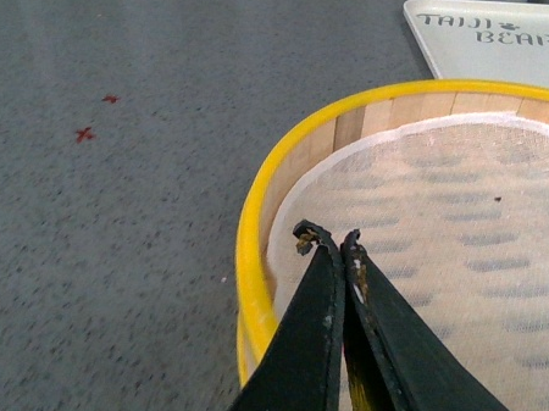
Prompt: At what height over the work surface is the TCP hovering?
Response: 9.6 centimetres.

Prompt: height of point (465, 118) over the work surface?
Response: 4.6 centimetres.

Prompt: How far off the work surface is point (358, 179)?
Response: 3.1 centimetres.

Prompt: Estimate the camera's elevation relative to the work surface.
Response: 17.1 centimetres.

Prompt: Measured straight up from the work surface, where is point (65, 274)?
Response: 0.0 centimetres.

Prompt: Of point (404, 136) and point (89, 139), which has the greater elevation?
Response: Point (404, 136).

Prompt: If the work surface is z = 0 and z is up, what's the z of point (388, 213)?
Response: 2.8 centimetres.

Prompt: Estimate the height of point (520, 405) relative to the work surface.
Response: 2.6 centimetres.

